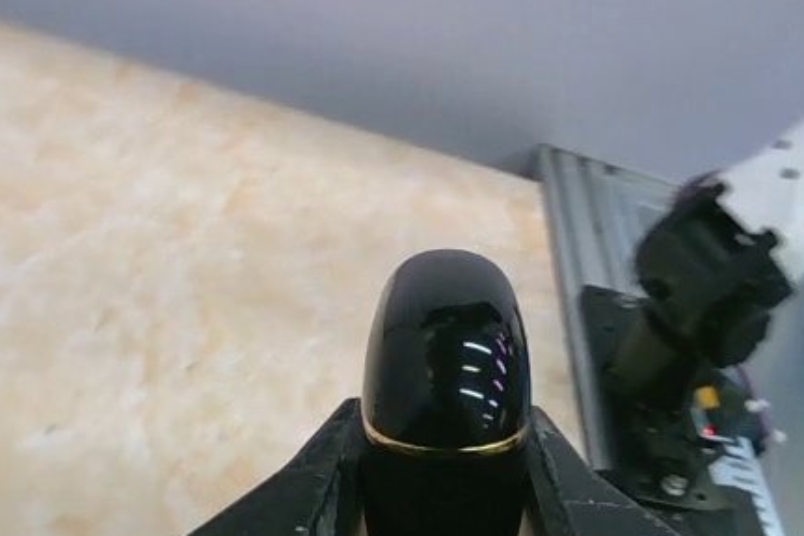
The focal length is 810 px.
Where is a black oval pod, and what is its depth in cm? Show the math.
Pixel: (447, 378)
Endpoints: (363, 422), (528, 426)
Span in pixels = sqrt((528 - 363)^2 + (426 - 422)^2) = 165 px
Real span: about 2.4 cm
Depth = focal length * real span / span in pixels = 810 * 2.4 / 165 = 11.8 cm
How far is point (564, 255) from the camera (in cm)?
66.7
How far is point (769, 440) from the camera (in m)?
0.57
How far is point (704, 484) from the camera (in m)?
0.51
